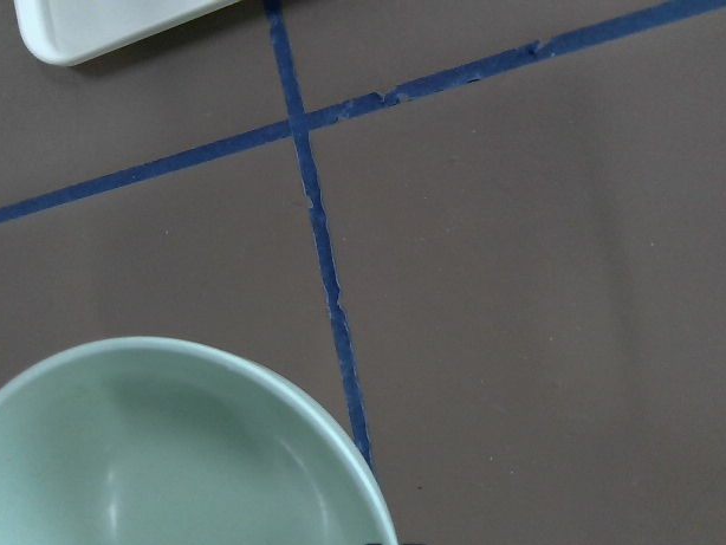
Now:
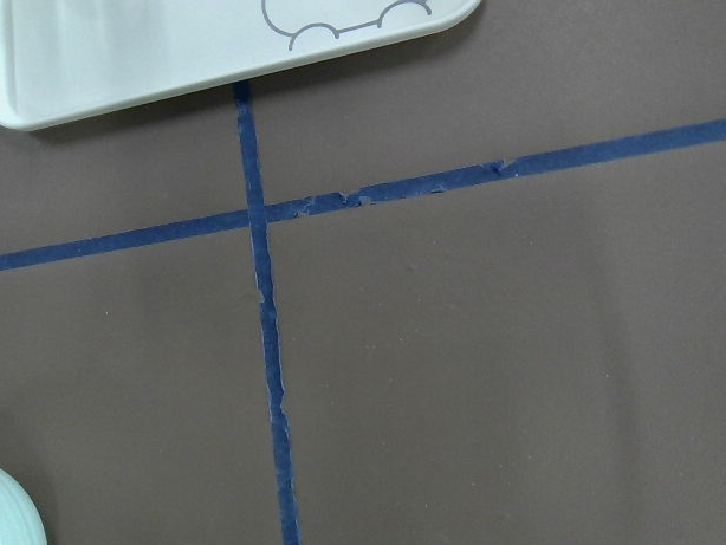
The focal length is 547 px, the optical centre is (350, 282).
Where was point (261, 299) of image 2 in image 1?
[310, 205]
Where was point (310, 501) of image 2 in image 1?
[373, 386]
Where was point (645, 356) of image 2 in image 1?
[688, 222]
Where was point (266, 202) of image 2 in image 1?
[306, 110]
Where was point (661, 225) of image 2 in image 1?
[702, 90]
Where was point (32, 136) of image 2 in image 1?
[75, 71]
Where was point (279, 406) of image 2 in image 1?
[336, 302]
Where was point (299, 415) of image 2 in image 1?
[356, 309]
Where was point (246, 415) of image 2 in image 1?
[306, 314]
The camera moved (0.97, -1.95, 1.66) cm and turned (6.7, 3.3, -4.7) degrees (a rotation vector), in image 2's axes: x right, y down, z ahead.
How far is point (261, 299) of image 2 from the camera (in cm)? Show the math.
In image 1: (310, 205)
Lens distortion: small
Without the rotation = (310, 205) rotated by (-6.7, -3.3, 4.7) degrees = (283, 265)
Shift in y = 265 − 299 = -34 px
Pixels from centre = 265 − 282 = -17 px
Depth = (focal length × move down − pixels from centre × move ahead) ÷ shift = (547 × (-1.95) − (-17) × 1.66) ÷ (-34) = (-1066.65 − (-28.22)) ÷ (-34) = -1038.43 ÷ (-34) = 30.5 cm
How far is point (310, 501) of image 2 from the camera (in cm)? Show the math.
In image 1: (373, 386)
Lens distortion: small
Without the rotation = (373, 386) rotated by (-6.7, -3.3, 4.7) degrees = (330, 454)
Shift in y = 454 − 501 = -47 px
Pixels from centre = 454 − 282 = 172 px
Depth = (focal length × move down − pixels from centre × move ahead) ÷ shift = (547 × (-1.95) − 172 × 1.66) ÷ (-47) = (-1066.65 − 285.52) ÷ (-47) = -1352.17 ÷ (-47) = 28.8 cm
